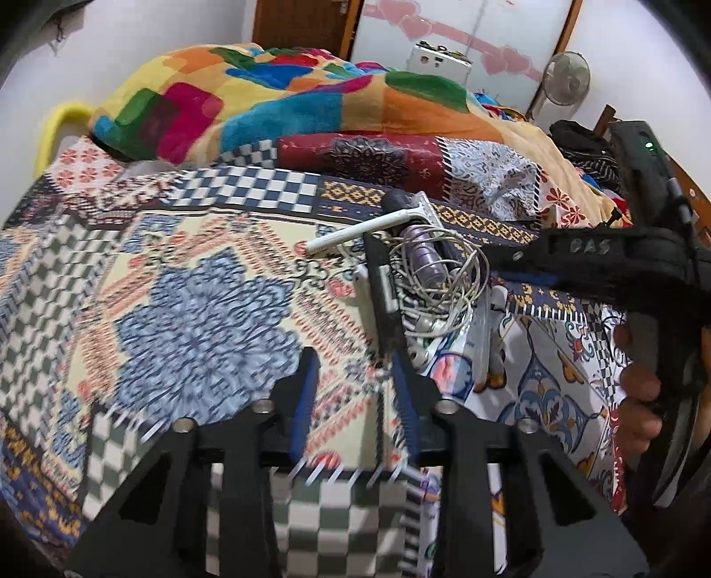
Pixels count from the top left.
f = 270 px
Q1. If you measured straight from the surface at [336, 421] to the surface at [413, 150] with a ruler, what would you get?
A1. The 3D distance between the surface at [336, 421] and the surface at [413, 150] comes to 11.7 in.

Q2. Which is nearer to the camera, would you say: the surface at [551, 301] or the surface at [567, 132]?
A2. Depth-wise, of the surface at [551, 301] and the surface at [567, 132], the nearer is the surface at [551, 301].

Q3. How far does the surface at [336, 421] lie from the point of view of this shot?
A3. The distance between the lens and the surface at [336, 421] is 5.0 in.

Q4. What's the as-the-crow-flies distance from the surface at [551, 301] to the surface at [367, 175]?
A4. Taking depth into account, the surface at [551, 301] and the surface at [367, 175] are 9.8 in apart.

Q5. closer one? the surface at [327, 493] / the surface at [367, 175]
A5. Between the surface at [367, 175] and the surface at [327, 493], the nearer to the camera turns out to be the surface at [327, 493].

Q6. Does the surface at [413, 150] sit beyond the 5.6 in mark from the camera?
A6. yes

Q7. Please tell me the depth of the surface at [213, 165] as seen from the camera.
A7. The camera sees the surface at [213, 165] at a depth of 12.3 in.

